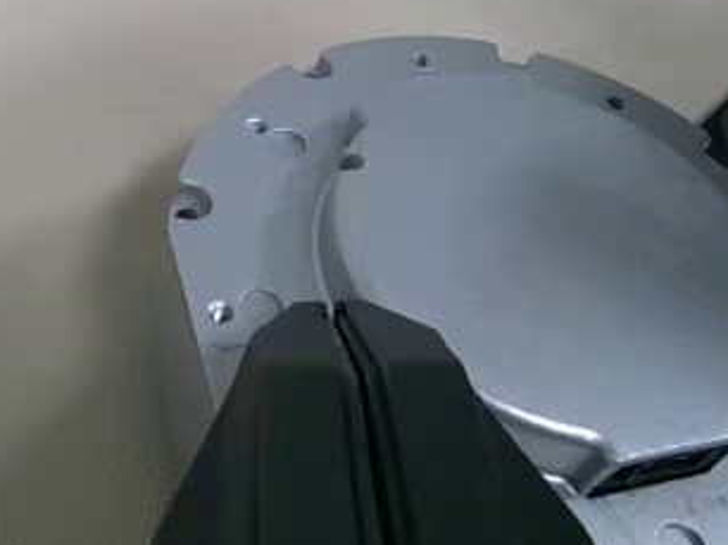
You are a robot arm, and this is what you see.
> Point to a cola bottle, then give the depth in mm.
not in frame
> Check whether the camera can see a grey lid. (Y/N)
Y
